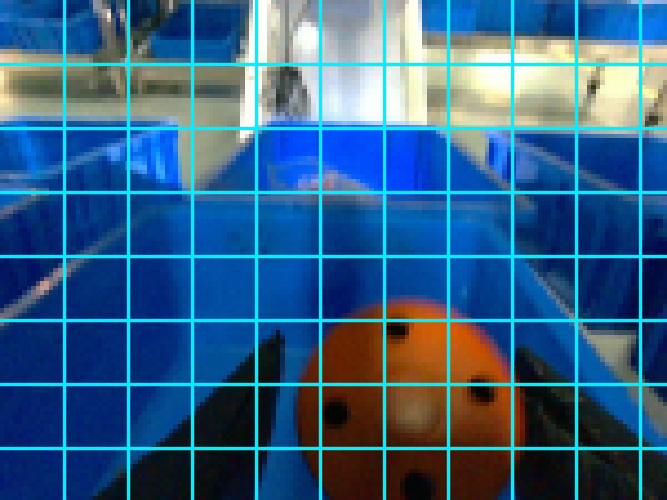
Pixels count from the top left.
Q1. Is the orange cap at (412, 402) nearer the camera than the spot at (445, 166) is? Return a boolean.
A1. true

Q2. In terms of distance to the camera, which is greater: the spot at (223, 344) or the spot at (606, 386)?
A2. It would be the spot at (223, 344).

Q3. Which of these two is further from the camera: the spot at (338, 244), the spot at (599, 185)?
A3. It's the spot at (599, 185).

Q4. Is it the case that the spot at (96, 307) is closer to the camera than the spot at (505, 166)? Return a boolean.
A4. true

